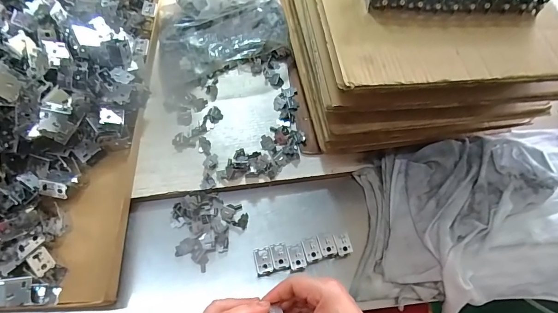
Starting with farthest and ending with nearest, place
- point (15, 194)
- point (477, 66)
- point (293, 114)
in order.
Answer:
point (293, 114) → point (15, 194) → point (477, 66)

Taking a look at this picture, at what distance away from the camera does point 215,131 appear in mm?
533

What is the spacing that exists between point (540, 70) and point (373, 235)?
292mm

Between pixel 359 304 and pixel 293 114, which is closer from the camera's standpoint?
pixel 359 304

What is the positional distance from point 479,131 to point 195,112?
44.8cm

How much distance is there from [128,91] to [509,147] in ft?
1.813

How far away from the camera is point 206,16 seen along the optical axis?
1.891 ft

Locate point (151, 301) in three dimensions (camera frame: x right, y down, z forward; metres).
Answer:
(-0.169, 0.192, 0.441)

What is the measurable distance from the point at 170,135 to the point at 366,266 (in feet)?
1.173

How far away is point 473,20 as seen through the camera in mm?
414

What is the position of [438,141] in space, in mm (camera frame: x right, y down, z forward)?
(235, -23, 491)

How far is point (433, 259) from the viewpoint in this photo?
0.450 metres

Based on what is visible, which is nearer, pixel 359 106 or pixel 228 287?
pixel 359 106

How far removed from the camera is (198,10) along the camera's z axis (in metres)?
0.572

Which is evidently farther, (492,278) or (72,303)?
(492,278)

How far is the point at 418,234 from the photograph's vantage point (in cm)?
46.3

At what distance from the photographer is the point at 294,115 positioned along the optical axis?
55.5 centimetres

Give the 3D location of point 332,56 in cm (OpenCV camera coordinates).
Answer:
(6.1, -11.5, 38.3)

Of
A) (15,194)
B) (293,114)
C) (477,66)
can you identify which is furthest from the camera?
(293,114)

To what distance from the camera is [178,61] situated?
1.837ft

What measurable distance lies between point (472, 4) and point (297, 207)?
353 millimetres

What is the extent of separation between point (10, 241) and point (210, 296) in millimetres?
259

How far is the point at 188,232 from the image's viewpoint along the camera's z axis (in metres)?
0.485
